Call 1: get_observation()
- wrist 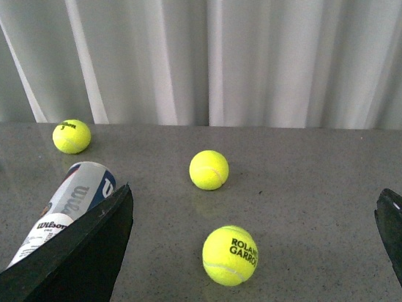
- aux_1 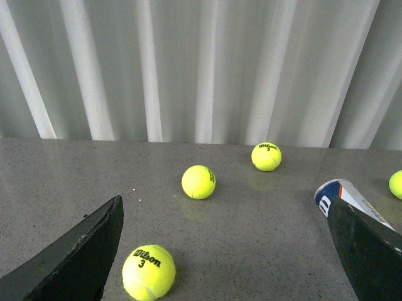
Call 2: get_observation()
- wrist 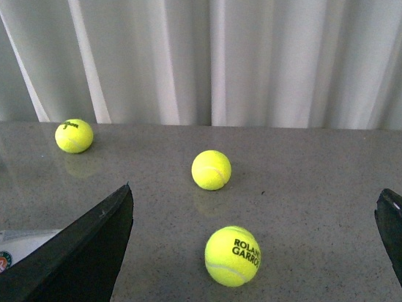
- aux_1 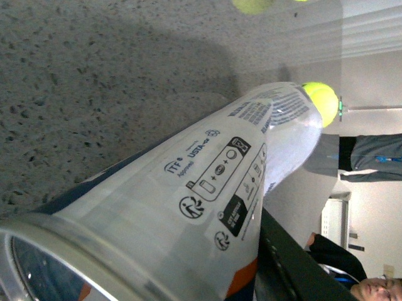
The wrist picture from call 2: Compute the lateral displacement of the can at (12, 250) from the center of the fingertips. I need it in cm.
Probably 29.9 cm left.
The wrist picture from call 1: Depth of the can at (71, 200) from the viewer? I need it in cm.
Looks like 38.5 cm.
